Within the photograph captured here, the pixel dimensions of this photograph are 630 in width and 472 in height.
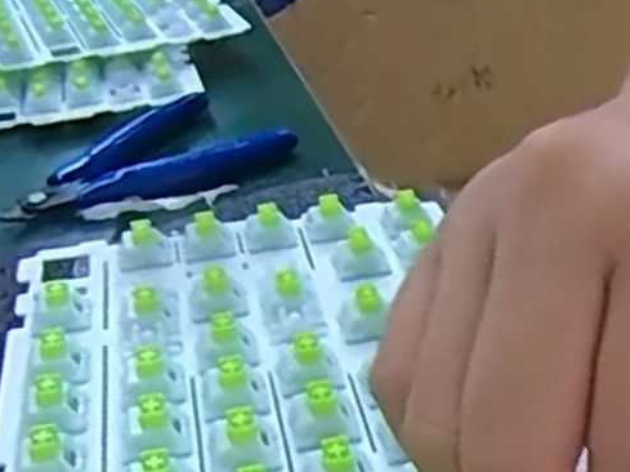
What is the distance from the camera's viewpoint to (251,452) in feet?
0.713

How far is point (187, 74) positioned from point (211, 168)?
107 millimetres

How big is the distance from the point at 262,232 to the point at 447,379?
147 mm

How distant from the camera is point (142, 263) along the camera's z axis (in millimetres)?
295

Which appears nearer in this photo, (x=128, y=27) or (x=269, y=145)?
(x=269, y=145)

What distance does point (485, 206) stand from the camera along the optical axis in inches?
6.43

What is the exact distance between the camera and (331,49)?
1136 millimetres

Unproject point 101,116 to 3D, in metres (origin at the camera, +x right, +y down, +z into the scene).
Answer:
(-0.098, -0.055, 0.463)

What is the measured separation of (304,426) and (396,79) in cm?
98.6

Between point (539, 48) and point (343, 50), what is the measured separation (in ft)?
0.949

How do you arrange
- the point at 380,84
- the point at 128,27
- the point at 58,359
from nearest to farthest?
the point at 58,359, the point at 128,27, the point at 380,84

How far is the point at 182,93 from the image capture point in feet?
1.563

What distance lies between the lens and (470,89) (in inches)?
48.60

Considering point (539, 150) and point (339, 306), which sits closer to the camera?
point (539, 150)

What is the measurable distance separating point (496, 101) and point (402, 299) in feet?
3.672

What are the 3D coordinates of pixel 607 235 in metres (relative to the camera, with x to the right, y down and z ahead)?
(0.042, 0.000, 0.143)

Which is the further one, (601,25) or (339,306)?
(601,25)

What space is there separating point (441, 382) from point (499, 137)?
44.24 inches

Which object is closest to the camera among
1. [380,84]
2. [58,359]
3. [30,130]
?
[58,359]

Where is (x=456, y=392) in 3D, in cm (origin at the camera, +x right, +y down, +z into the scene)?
(2.2, 2.5, 15.7)

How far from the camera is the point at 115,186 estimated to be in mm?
388

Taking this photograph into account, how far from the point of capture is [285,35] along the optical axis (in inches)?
43.11

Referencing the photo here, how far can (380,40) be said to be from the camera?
3.834ft
